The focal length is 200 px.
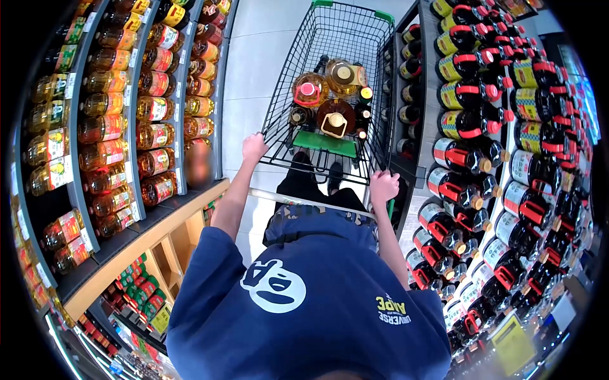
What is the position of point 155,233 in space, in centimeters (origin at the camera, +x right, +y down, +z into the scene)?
(-79.2, 22.4, 75.6)

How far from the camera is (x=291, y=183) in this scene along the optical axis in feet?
2.74

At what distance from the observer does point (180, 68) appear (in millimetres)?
832

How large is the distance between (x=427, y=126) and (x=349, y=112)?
0.34m

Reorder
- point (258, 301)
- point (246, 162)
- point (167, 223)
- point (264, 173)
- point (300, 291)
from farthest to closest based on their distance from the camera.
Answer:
point (264, 173), point (167, 223), point (246, 162), point (300, 291), point (258, 301)

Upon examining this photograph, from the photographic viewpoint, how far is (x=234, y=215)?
1.361 ft

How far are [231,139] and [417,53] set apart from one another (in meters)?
1.43

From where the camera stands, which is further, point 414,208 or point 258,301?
point 414,208

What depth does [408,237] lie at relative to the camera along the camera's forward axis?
693 millimetres

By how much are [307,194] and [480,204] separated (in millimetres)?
647

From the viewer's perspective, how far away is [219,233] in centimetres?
29.7

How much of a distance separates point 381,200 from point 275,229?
327 mm

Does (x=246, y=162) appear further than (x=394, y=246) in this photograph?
Yes

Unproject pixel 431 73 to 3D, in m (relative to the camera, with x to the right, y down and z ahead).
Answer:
(0.436, -0.416, 0.503)

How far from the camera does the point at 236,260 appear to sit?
29.8 centimetres

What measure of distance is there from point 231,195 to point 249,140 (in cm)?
24.2

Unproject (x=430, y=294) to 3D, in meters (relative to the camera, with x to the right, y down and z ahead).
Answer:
(0.259, 0.224, 0.313)

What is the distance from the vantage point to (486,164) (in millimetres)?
340

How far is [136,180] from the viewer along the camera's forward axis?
2.194 ft

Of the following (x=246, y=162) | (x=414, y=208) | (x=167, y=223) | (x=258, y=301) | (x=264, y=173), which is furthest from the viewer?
(x=264, y=173)

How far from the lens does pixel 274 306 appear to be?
21.1 cm

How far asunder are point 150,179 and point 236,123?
2.596ft
